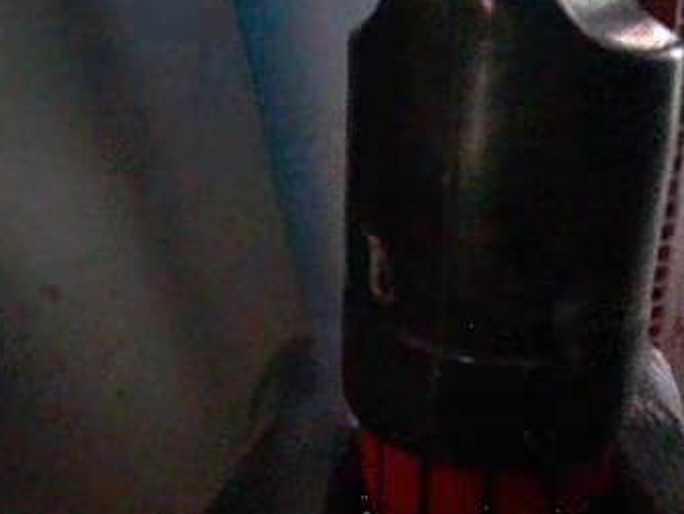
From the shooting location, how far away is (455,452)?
0.060 metres

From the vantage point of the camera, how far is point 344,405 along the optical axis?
0.074m

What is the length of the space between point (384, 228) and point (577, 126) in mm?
15

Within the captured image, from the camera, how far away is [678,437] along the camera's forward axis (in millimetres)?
66

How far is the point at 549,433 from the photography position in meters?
0.059

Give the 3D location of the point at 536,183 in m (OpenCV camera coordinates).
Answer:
(0.013, -0.005, 0.055)

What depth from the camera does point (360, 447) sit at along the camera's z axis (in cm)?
6.9

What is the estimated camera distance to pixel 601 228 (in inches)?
2.19

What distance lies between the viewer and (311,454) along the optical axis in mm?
68

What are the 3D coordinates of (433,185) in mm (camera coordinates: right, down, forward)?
(6, -5, 57)

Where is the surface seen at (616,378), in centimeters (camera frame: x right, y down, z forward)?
(2.0, 0.9, 6.0)

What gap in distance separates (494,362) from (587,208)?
0.012 meters

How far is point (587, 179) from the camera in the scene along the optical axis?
0.180 feet

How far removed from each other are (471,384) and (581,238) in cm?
1.3

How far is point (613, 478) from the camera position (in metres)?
0.066
